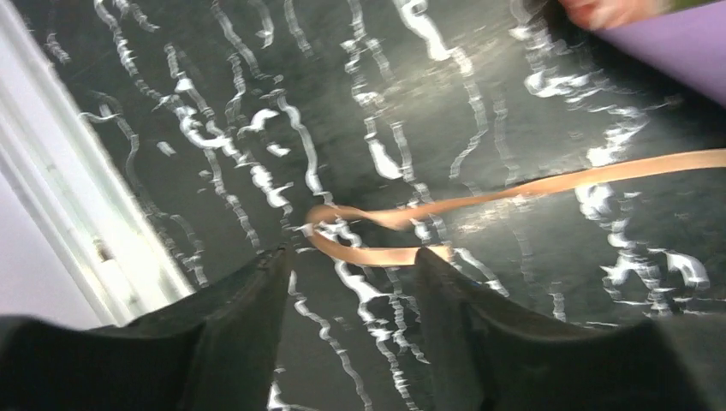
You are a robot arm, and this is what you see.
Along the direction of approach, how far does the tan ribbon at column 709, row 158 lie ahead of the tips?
0.077 meters
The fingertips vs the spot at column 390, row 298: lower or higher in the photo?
higher
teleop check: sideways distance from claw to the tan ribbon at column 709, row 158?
0.208 meters to the right
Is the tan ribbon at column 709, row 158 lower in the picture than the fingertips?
no
